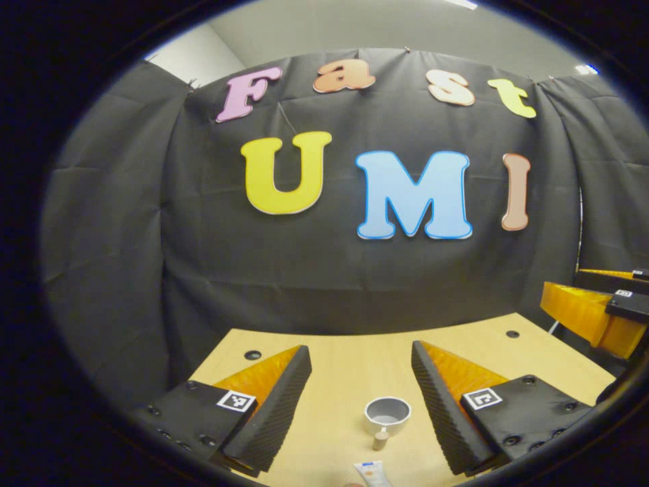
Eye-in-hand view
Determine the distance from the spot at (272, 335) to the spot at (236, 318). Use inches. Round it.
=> Approximately 10 inches
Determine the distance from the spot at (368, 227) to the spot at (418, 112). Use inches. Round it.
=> Approximately 22 inches
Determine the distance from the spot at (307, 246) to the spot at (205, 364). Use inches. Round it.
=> Approximately 24 inches
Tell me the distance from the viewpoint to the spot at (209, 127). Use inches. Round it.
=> Approximately 31 inches
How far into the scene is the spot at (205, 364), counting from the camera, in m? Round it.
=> Approximately 0.52 metres
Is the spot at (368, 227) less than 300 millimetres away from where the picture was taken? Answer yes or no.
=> No
